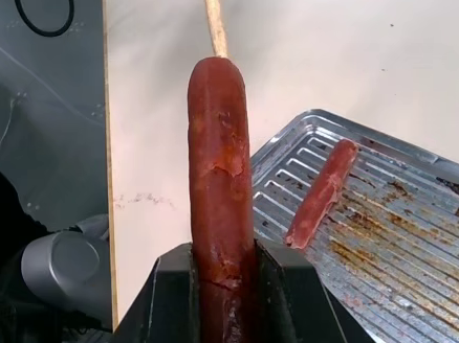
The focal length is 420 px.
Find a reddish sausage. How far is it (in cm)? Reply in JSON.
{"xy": [219, 169], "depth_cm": 9.3}
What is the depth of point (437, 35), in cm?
33.4
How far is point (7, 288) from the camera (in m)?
0.412
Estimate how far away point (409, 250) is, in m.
0.236
